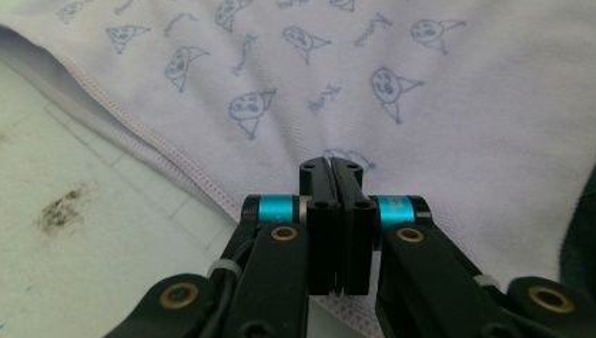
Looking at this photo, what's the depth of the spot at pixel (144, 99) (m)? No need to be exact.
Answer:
Somewhere near 0.17 m.
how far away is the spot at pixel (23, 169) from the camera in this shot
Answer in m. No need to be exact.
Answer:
That's 0.16 m.
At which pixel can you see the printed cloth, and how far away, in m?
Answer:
(438, 127), 0.14 m
